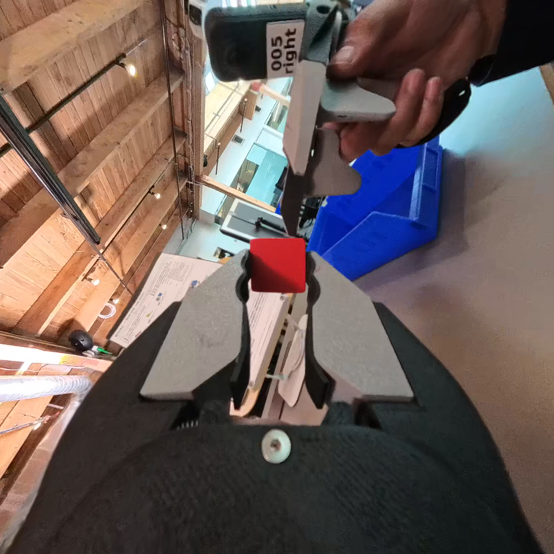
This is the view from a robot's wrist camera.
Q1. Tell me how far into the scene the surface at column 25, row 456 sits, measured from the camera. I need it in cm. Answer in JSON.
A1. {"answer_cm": 425.1}

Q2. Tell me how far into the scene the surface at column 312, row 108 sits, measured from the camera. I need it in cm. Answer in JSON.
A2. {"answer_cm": 12.6}

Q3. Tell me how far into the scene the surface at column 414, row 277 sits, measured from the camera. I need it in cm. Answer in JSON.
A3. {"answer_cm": 34.4}

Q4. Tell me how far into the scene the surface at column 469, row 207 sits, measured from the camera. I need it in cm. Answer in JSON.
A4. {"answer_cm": 29.9}

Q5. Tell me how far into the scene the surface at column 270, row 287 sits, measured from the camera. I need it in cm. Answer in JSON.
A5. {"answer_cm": 13.4}

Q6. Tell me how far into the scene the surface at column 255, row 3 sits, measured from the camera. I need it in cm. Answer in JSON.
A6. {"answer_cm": 463.1}

